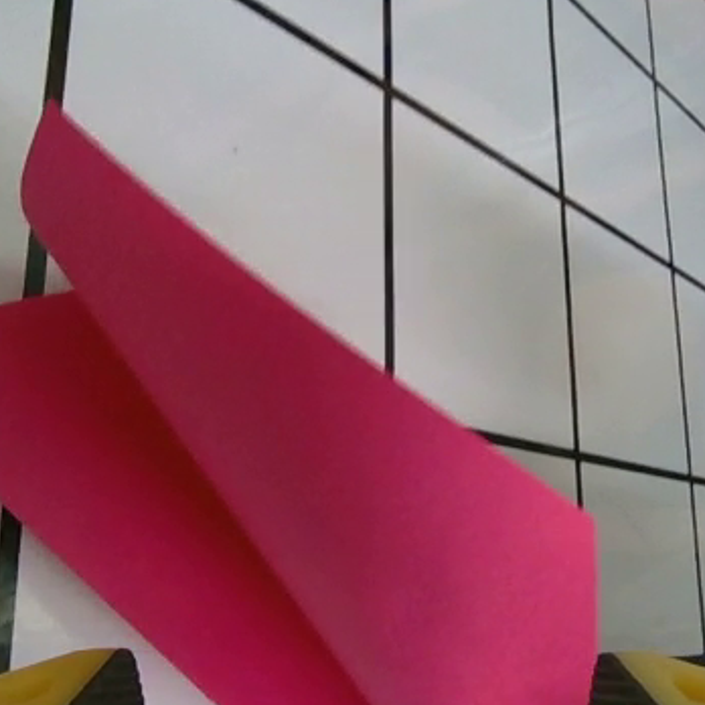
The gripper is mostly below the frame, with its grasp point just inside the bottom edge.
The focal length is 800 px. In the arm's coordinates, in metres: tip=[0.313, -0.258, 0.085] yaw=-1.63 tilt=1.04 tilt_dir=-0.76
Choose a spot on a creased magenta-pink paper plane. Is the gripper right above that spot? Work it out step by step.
Creased magenta-pink paper plane: pixel (369, 588)
Going straight down, the gripper lands at: (58, 659)
Gap right in the image ≈ 0.020 m
Gap up in the image ≈ 0.012 m
Image right, in the arm's axes = (cos(yaw), sin(yaw)) = (cos(-1.63), sin(-1.63)) = (-0.059, -0.998)
Image up, in the arm's axes = (-sin(yaw), cos(yaw)) = (0.998, -0.059)
Move = gap right × image right + gap up × image up = 0.020 × (-0.059, -0.998) + 0.012 × (0.998, -0.059) = (0.011, -0.021) m
New position = tip + move = (0.313, -0.258) + (0.011, -0.021) = (0.324, -0.279) m
Length of the move = √(0.011² + (-0.021)²) = 0.024 m
Lined up (within 0.02 m)? 0.024 ≥ 0.02, so no
